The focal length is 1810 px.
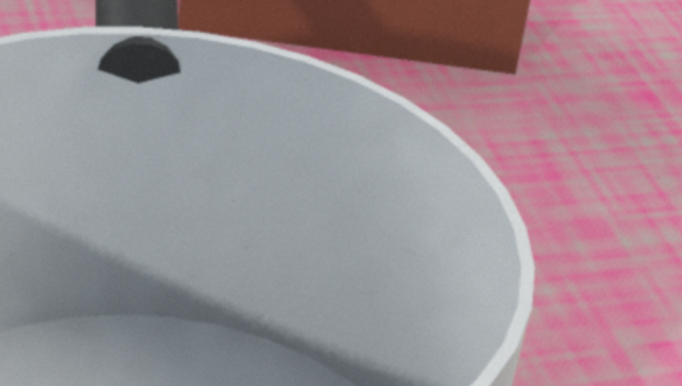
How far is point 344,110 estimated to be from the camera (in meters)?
0.47

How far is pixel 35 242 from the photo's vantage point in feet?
1.63

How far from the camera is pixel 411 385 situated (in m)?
0.48

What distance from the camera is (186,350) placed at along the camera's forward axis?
0.51 metres

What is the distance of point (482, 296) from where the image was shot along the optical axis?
1.438 ft

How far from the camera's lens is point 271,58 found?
46.9 cm

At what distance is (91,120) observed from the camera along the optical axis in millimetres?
480

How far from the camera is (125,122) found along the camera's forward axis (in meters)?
0.48

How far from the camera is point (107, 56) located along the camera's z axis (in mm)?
469
